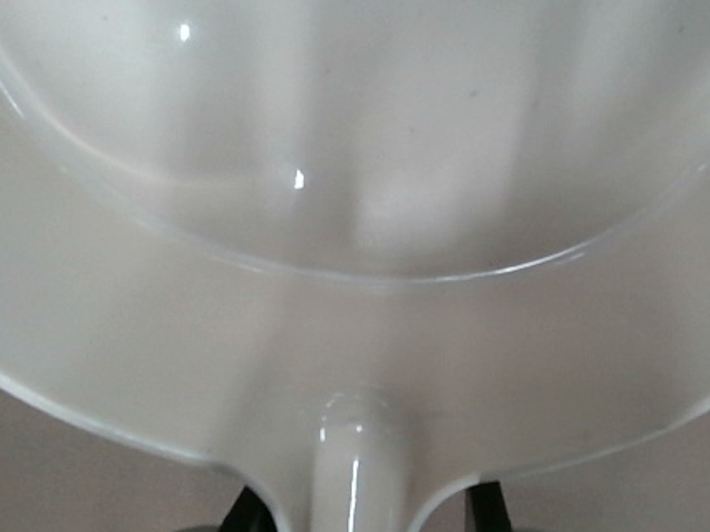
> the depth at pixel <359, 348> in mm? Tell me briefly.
Pixel <359, 348> lies at roughly 162 millimetres from the camera.
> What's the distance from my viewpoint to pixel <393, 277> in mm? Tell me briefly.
The depth of pixel <393, 277> is 176 millimetres.
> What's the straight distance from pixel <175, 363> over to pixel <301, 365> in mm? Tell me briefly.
distance from pixel <175, 363> to pixel <301, 365> is roughly 29 millimetres
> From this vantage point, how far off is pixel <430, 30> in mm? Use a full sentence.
As far as I can tell, pixel <430, 30> is 150 millimetres from the camera.
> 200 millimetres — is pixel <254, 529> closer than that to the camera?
yep
